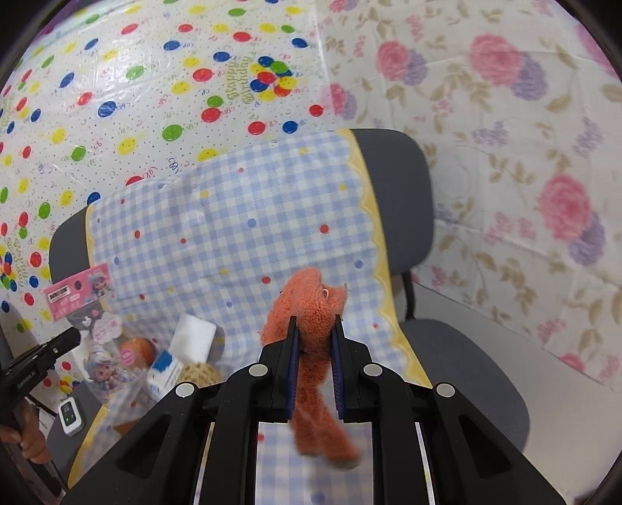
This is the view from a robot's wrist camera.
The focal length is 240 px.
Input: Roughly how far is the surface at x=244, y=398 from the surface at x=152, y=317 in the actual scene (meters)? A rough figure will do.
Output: It's about 0.44 meters.
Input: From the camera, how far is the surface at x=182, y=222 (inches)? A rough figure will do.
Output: 14 inches from the camera.
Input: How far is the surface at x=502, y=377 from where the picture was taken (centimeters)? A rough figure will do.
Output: Depth: 23 centimeters.
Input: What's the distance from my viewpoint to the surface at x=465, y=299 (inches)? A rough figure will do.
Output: Roughly 19 inches from the viewpoint.
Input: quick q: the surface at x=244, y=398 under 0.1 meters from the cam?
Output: yes
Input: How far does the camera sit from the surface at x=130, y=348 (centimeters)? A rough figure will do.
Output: Maybe 37 centimeters.
